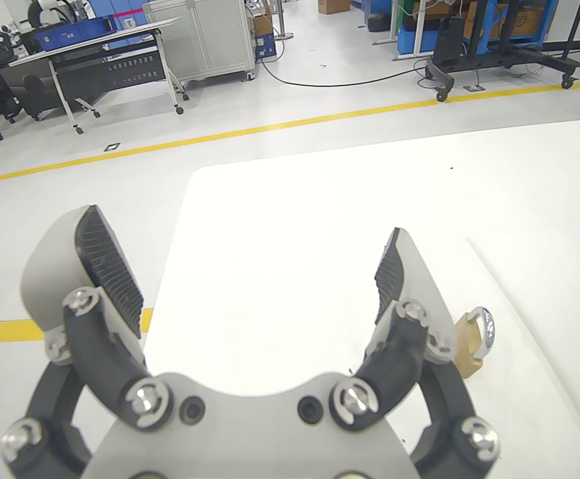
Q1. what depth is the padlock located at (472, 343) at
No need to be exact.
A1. 9 inches

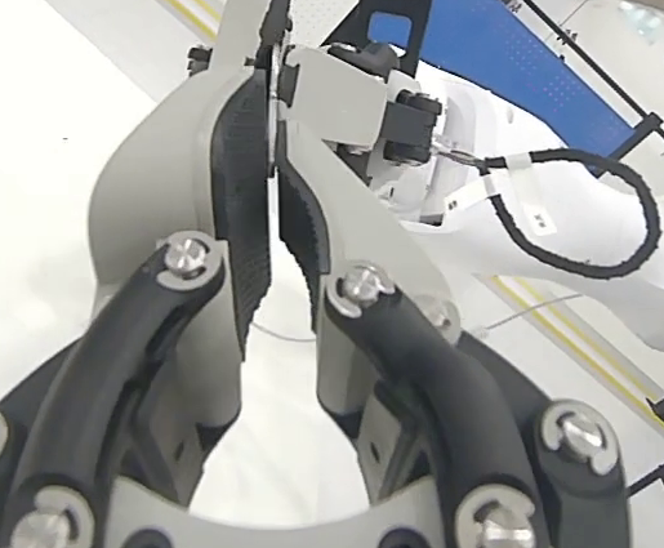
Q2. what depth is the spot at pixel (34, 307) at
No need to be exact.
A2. 13 inches

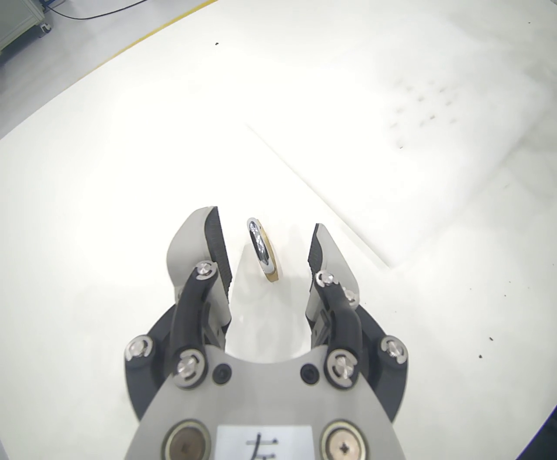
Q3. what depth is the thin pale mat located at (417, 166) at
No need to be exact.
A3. 7 inches

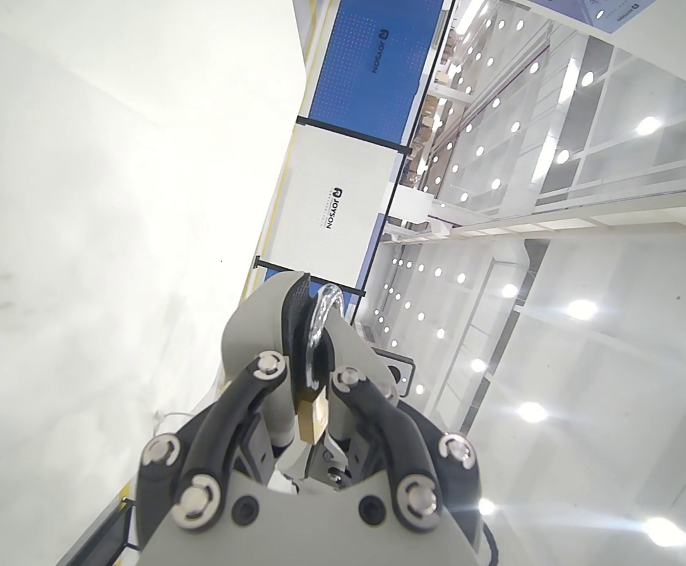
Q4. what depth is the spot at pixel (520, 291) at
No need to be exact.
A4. 395 inches

